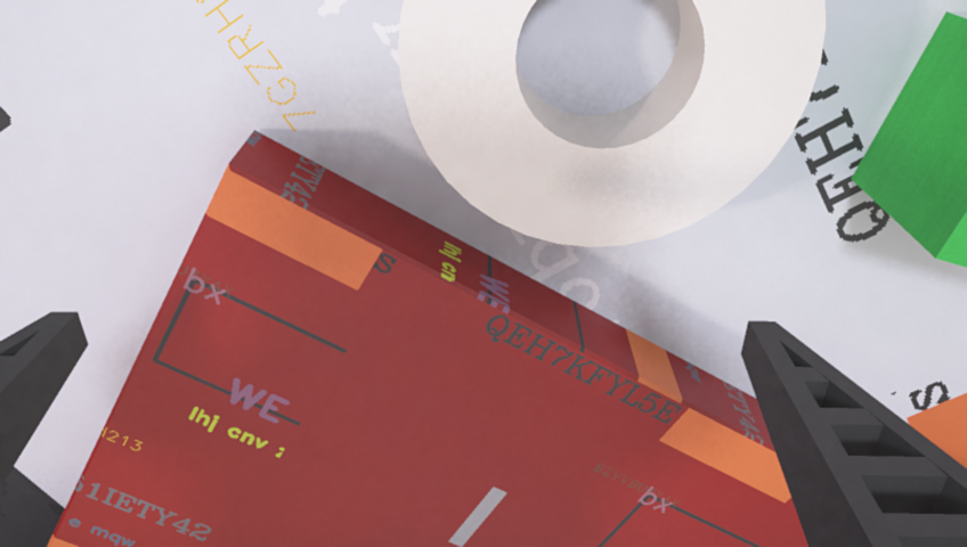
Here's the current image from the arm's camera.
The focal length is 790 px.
| camera depth of the roll of tape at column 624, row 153 | 142mm |
| the spot at column 669, row 532 side relative to gripper (left/right) | right |
| lateral correction for the roll of tape | right |
